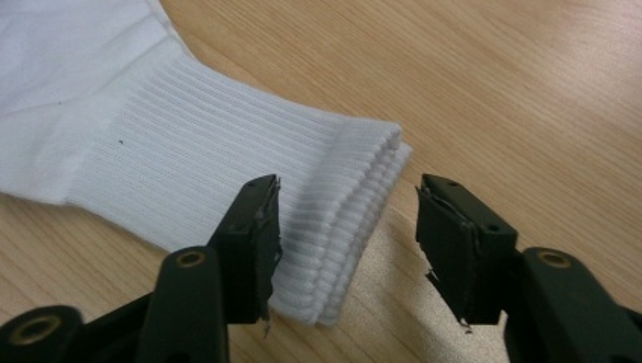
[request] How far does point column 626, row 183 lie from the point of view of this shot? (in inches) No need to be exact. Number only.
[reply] 5
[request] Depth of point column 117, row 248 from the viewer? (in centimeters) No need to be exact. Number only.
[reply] 12
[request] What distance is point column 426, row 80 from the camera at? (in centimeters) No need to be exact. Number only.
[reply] 15
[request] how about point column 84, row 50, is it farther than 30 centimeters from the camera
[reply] No.
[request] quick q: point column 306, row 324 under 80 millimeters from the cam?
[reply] No.
